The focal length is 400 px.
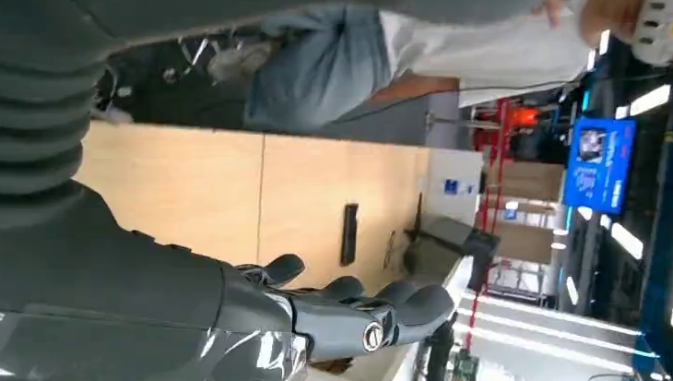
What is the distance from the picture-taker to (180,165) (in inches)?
20.71

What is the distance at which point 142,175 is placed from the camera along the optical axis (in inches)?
18.81

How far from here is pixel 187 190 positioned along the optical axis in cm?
54.3

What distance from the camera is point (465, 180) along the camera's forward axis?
169.6 cm

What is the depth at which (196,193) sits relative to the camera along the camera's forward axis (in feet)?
1.836

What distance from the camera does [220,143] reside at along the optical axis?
23.10 inches

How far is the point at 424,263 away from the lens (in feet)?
5.001

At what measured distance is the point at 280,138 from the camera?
723 mm

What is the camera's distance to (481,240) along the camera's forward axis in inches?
57.75
